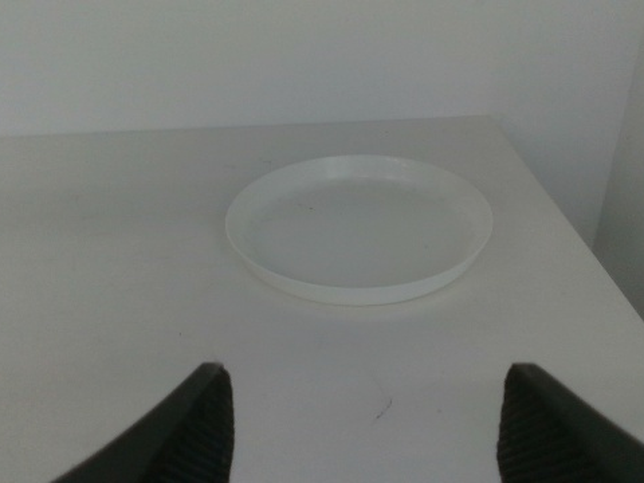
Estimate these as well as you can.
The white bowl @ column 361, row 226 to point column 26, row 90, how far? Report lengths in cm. approx. 37.7cm
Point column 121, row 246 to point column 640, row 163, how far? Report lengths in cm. approx. 48.9cm
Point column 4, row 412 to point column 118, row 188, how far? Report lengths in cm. approx. 24.8cm
